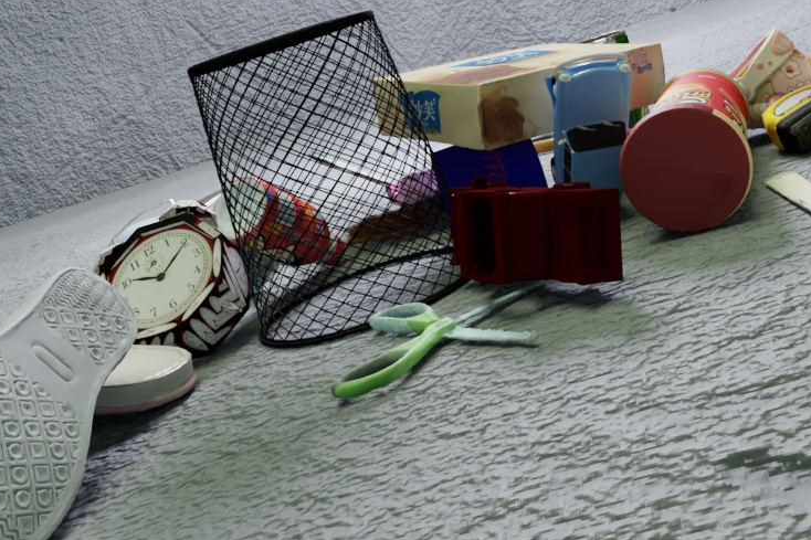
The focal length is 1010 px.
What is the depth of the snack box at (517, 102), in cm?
87.4
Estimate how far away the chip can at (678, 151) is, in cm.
76.3
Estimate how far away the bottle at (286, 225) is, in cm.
90.2
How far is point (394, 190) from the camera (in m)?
1.015
